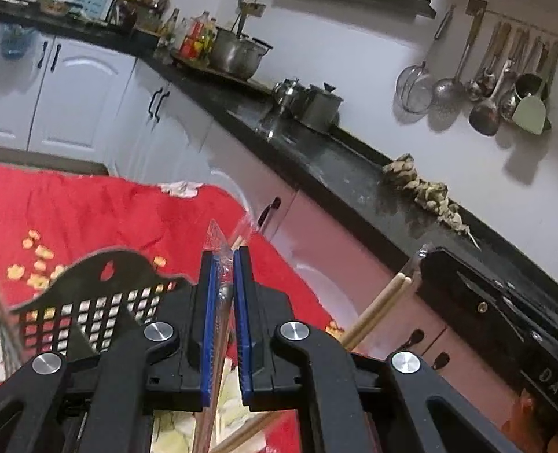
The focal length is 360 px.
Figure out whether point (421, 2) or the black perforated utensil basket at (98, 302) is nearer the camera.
The black perforated utensil basket at (98, 302).
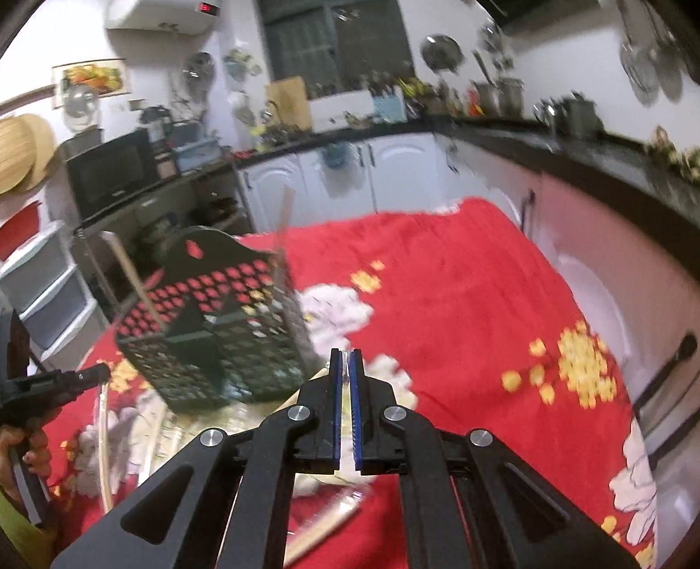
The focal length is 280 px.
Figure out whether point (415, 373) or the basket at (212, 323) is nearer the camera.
The basket at (212, 323).
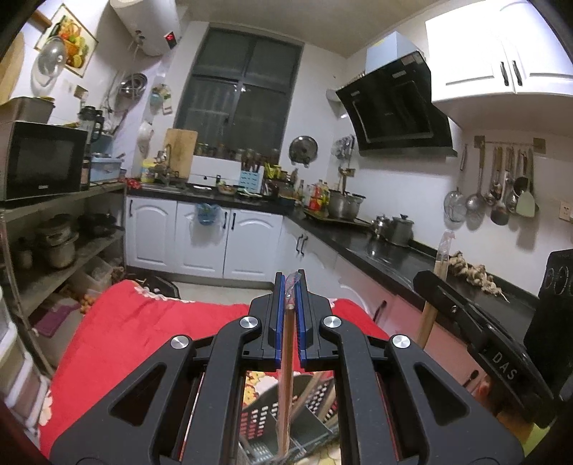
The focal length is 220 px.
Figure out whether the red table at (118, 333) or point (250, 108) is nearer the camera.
The red table at (118, 333).
